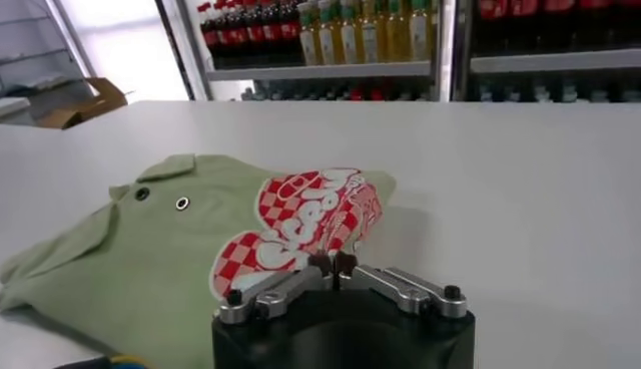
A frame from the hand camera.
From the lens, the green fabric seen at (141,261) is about 281 mm away.
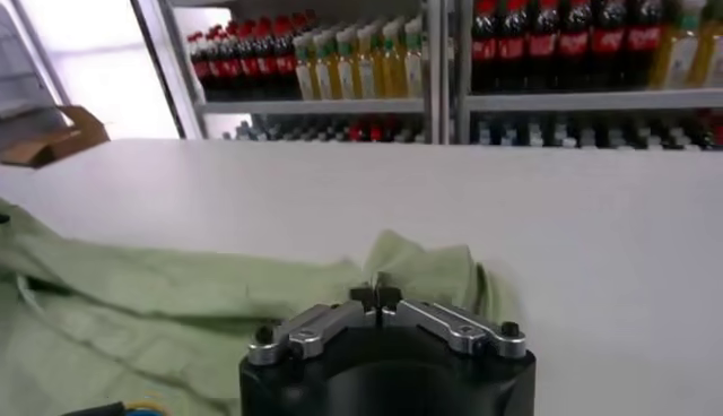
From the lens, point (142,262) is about 399 mm away.
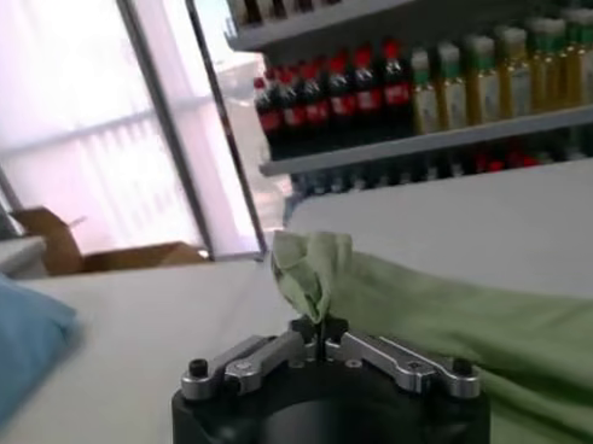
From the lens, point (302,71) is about 1122 mm away.
